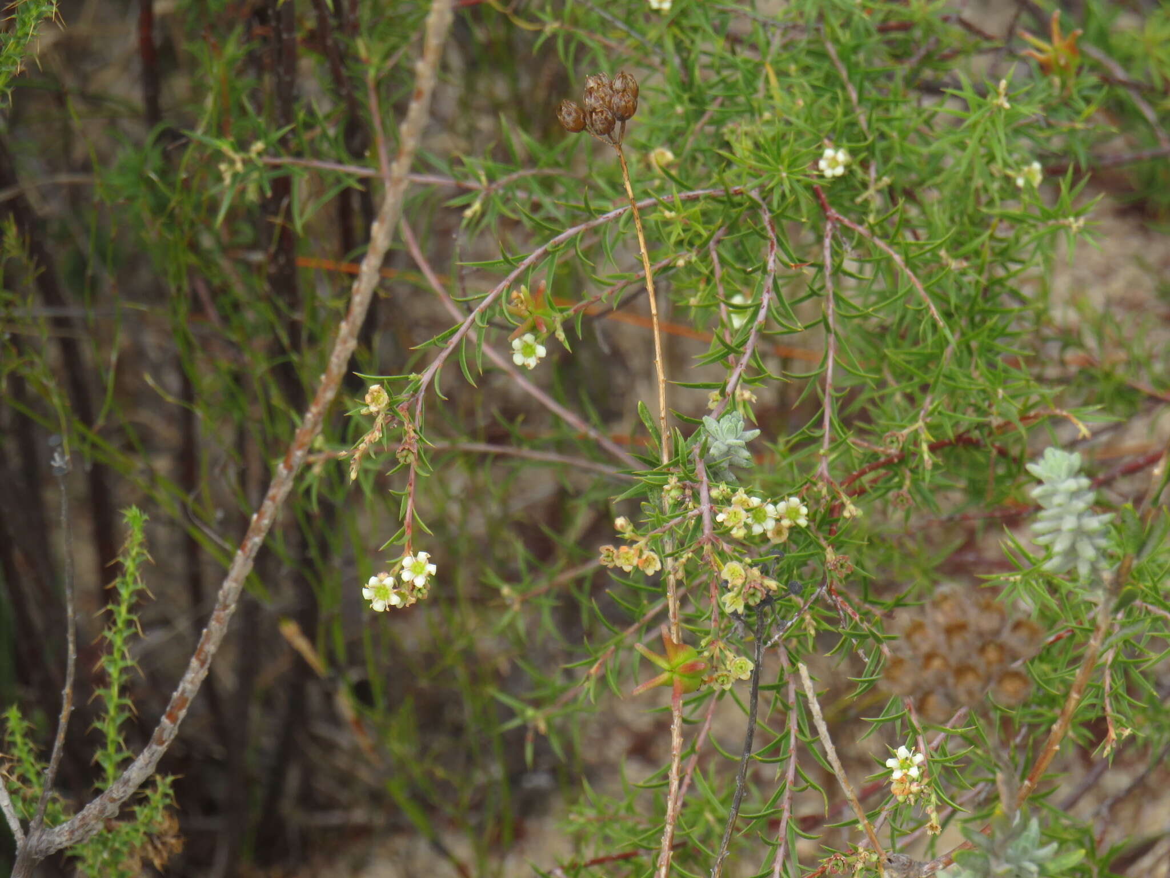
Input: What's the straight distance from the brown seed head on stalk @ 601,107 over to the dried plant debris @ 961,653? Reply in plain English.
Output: They're about 122 mm apart.
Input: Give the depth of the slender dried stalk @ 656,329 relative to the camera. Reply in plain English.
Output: The slender dried stalk @ 656,329 sits about 289 mm away.
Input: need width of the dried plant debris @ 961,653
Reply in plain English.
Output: 28 mm wide.
